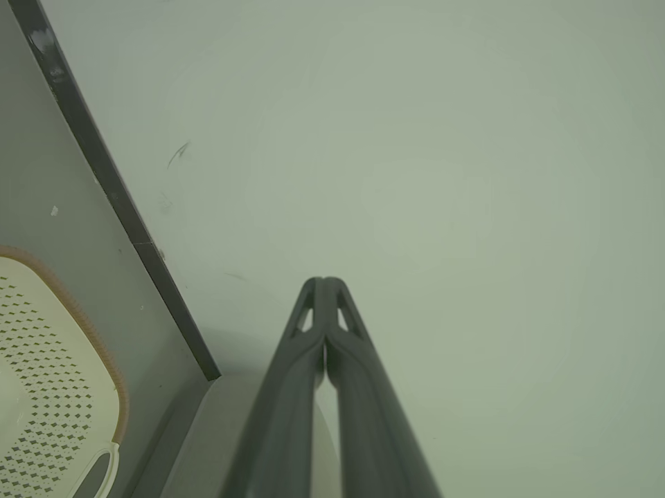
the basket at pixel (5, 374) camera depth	0.393m.
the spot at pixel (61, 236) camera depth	0.499m.
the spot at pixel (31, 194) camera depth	0.457m.
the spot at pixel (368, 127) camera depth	0.490m.
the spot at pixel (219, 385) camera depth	0.679m.
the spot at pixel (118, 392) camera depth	0.417m.
